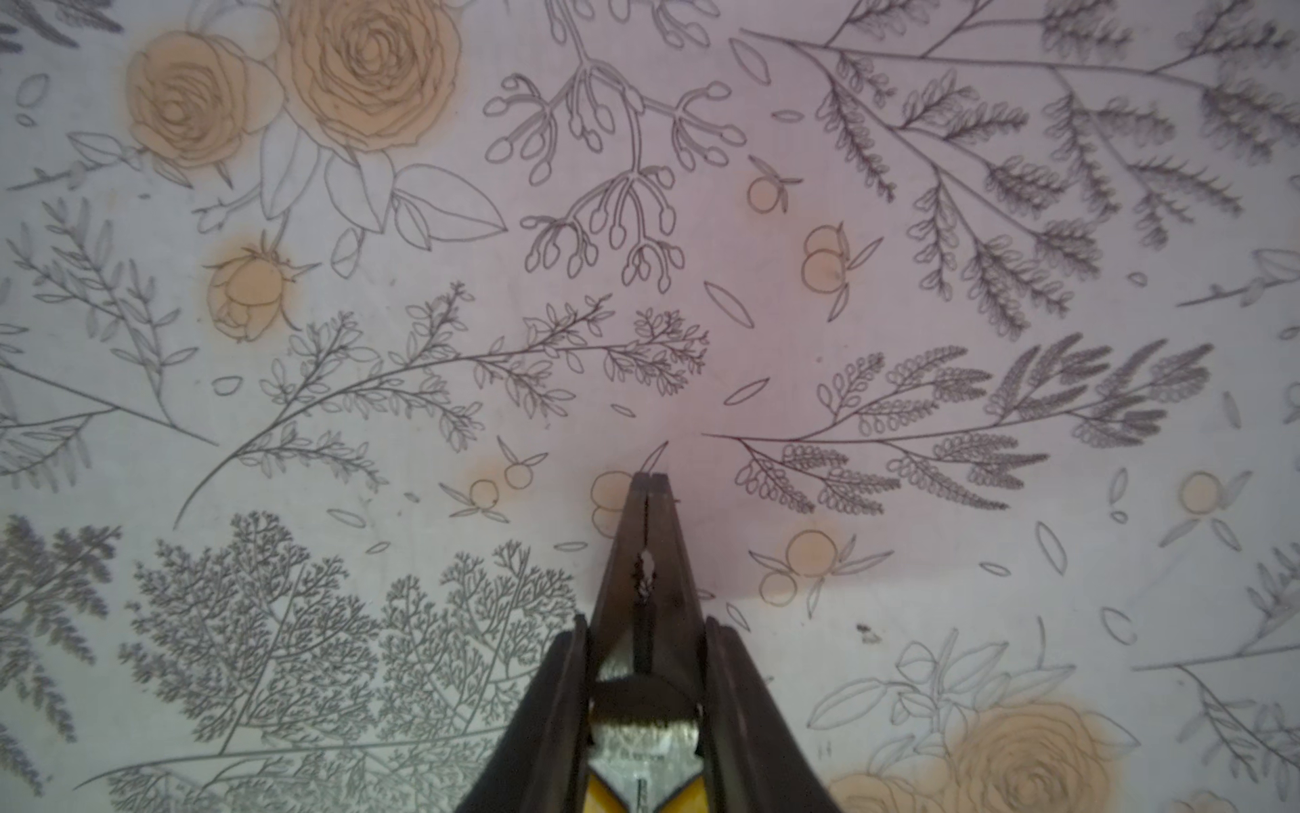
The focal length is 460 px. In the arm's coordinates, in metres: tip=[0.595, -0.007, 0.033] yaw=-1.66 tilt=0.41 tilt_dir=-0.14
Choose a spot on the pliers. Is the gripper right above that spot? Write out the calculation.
Pliers: pixel (598, 749)
Where the gripper would land: (641, 623)
Offset right in the picture ≈ -0.008 m
Offset up in the picture ≈ -0.010 m
Picture right, in the arm's axes = (cos(yaw), sin(yaw)) = (cos(-1.66), sin(-1.66)) = (-0.089, -0.996)
Picture up, in the arm's axes = (-sin(yaw), cos(yaw)) = (0.996, -0.089)
Move = offset right × picture right + offset up × picture up = -0.008 × (-0.089, -0.996) + (-0.010) × (0.996, -0.089) = (-0.009, 0.009) m
Goal = tip + move = (0.595, -0.007) + (-0.009, 0.009) = (0.586, 0.002) m
Distance to move = √((-0.009)² + 0.009²) = 0.013 m
Lined up (within 0.02 m)? 0.013 < 0.02, so yes
